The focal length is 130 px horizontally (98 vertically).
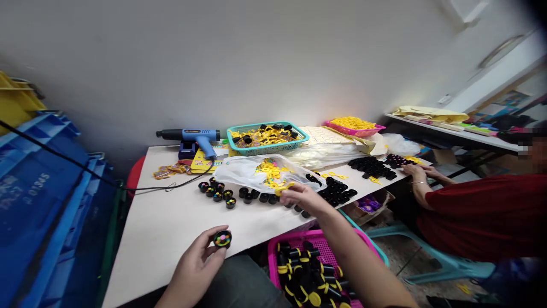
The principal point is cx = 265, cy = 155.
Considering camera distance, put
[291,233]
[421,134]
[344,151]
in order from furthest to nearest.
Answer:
1. [421,134]
2. [344,151]
3. [291,233]

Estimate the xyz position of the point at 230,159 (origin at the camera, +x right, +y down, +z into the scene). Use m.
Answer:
(-0.126, 0.020, 0.481)

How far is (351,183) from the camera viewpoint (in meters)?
0.630

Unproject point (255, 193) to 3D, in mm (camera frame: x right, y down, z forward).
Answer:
(-35, 175, 463)

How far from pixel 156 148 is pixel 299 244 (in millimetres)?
828

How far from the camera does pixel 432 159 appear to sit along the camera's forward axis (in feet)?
3.756

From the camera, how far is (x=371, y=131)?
0.922m

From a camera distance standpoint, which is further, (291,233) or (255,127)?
(255,127)

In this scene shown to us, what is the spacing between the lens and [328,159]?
66.5 centimetres

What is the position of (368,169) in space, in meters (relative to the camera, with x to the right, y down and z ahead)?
(0.563, 0.104, 0.734)

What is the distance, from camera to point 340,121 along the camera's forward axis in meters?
0.933

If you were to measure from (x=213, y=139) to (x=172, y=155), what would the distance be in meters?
0.191

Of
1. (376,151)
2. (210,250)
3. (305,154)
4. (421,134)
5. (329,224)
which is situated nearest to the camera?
(210,250)

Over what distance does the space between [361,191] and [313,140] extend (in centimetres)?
37.9

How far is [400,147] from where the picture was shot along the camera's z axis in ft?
3.212

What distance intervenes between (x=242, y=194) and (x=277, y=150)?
29.1 cm

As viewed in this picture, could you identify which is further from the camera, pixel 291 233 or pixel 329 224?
pixel 291 233

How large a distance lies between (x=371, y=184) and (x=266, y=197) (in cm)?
54.8

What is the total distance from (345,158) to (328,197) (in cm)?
38.6

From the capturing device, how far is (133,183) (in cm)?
46.1

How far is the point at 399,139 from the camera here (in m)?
0.966

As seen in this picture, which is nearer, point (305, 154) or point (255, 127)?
point (305, 154)

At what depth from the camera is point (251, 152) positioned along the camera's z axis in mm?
577
